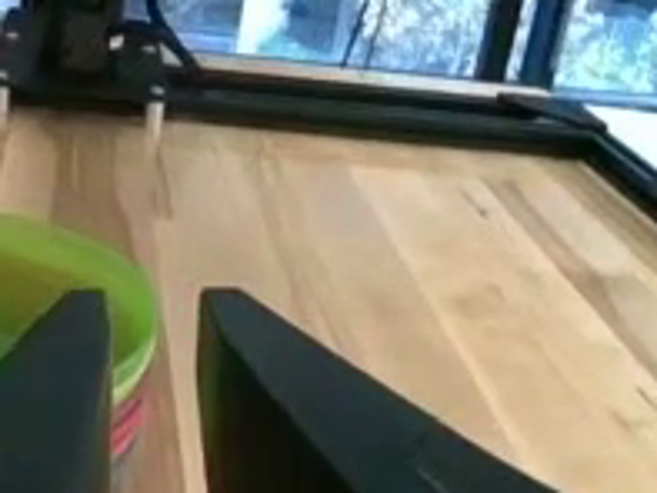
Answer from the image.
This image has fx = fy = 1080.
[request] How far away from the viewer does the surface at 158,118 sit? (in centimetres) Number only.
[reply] 74.1
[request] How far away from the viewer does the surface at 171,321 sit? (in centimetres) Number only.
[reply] 49.9
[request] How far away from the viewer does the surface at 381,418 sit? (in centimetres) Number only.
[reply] 8.0
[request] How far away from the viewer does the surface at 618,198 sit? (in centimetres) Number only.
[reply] 78.0
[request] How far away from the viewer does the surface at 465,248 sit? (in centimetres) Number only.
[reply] 65.1
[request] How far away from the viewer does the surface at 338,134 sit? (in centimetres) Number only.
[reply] 80.0
